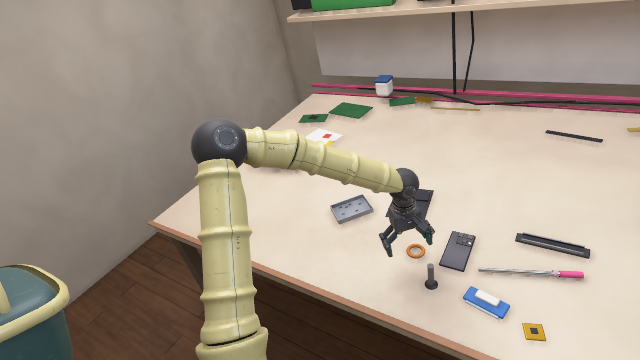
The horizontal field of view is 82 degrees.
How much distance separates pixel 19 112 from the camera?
202.9cm

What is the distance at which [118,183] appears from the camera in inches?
100.57

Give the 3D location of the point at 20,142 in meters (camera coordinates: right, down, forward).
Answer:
(-1.659, -0.208, 2.057)

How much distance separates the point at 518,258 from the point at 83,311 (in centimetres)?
250.3

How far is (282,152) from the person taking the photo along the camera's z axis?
2.617 feet

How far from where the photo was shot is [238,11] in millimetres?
3152

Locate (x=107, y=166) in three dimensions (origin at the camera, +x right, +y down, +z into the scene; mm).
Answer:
(-1415, -90, 2473)

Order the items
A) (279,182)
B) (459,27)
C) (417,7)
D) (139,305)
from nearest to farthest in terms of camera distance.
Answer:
(279,182), (417,7), (459,27), (139,305)

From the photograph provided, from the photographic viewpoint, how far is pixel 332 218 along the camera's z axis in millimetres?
1407

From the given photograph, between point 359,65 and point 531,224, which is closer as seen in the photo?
point 531,224

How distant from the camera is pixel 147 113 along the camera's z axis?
263.9 centimetres

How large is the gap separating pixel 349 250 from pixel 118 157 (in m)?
1.978

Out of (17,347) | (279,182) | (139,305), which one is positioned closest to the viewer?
(17,347)

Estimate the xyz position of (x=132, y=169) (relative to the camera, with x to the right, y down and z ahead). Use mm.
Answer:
(-1323, -74, 2620)

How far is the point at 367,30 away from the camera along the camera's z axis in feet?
7.521

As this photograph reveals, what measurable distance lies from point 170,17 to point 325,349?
7.951 feet

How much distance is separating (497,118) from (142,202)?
7.865 ft

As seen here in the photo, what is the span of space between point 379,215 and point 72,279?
7.115ft

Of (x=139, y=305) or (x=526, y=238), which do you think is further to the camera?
(x=139, y=305)

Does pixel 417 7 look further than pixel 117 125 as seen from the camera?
No

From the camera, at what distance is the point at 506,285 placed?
103.4 cm

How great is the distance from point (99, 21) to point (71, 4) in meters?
0.164

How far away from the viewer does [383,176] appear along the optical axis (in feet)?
2.996
